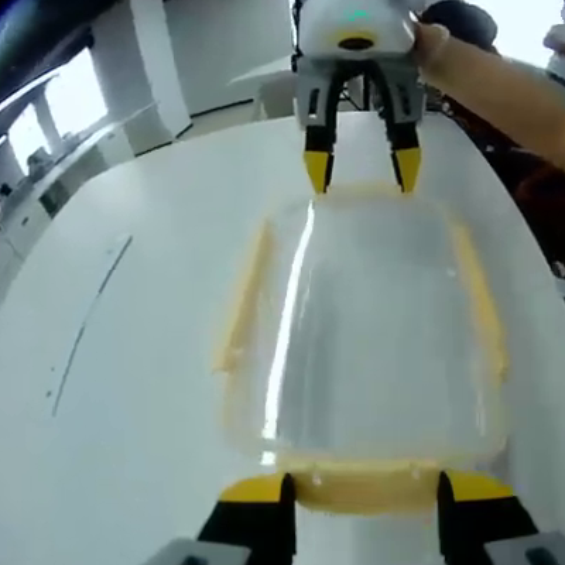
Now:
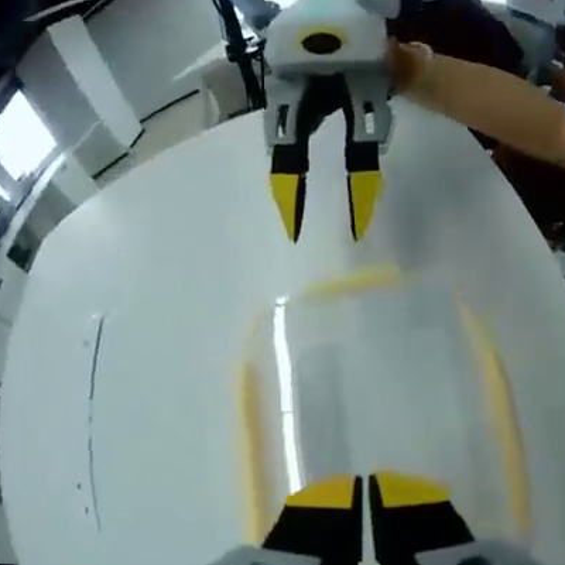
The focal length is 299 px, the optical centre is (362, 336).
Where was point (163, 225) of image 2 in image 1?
[210, 178]
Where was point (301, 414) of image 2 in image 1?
[295, 309]
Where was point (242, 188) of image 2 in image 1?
[286, 163]
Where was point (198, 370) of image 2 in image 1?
[213, 272]
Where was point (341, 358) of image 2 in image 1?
[341, 274]
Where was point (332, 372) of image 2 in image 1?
[331, 282]
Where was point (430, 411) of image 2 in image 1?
[412, 324]
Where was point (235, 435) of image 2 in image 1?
[228, 322]
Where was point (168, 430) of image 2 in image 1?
[166, 316]
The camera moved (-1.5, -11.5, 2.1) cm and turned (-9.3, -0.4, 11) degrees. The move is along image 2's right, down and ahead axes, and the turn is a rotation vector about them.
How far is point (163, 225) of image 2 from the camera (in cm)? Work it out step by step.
Same point in image 1: (210, 178)
Lens distortion: too large to triangulate
Depth by eye ≈ 35.0 cm
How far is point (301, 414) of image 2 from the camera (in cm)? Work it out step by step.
Same point in image 1: (295, 309)
Lens distortion: small
With the camera's turn undone = (295, 309) rotated by (9.3, 0.4, -11) degrees = (287, 273)
Shift in y = 273 - 414 = -141 px
Pixels from centre = 273 - 336 = -63 px
Depth = (focal length · move down - pixels from centre · move ahead) / shift = (299 · (-11.5) - (-63) · 2.1) / (-141) = (-3438.5 - (-132.3)) / (-141) = -3306.2 / (-141) = 23.4 cm
